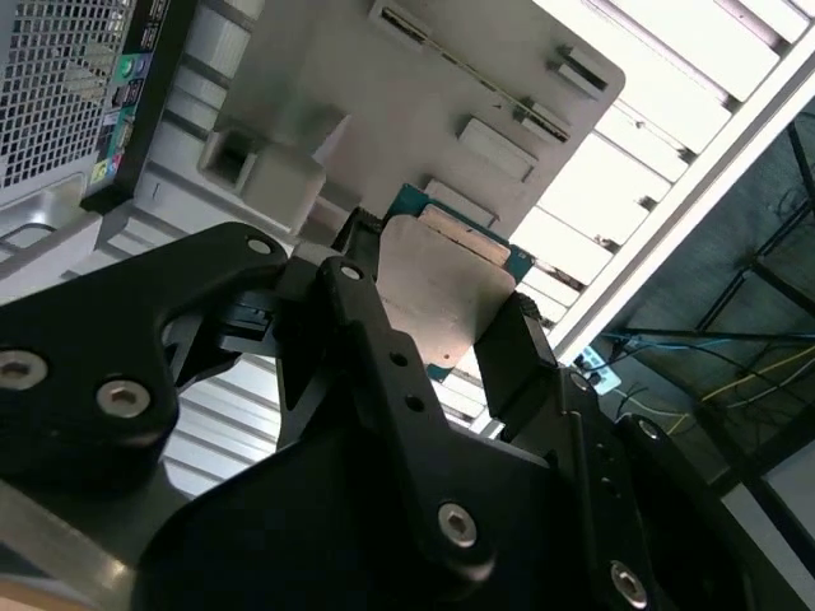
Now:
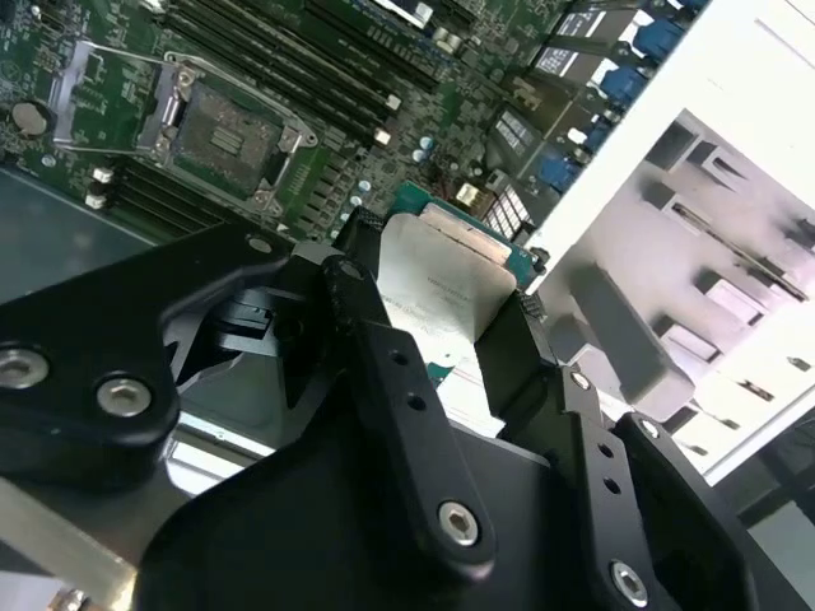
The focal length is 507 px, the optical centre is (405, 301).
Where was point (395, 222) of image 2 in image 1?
moved
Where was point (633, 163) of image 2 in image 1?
out of view
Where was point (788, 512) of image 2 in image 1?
[741, 493]
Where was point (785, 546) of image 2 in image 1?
hidden
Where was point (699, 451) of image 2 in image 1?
hidden
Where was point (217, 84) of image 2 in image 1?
out of view
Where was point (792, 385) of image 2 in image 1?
[603, 270]
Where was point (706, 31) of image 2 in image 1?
out of view
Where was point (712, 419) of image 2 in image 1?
hidden
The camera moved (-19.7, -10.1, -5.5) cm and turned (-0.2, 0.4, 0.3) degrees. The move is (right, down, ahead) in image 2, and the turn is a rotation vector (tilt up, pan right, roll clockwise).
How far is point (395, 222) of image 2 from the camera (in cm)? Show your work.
Same point in image 1: it moved, so can't triangulate
Depth by eye ≈ 14.1 cm
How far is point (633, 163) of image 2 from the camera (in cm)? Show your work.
Same point in image 1: out of view, so can't triangulate
Depth by eye ≈ 18.6 cm
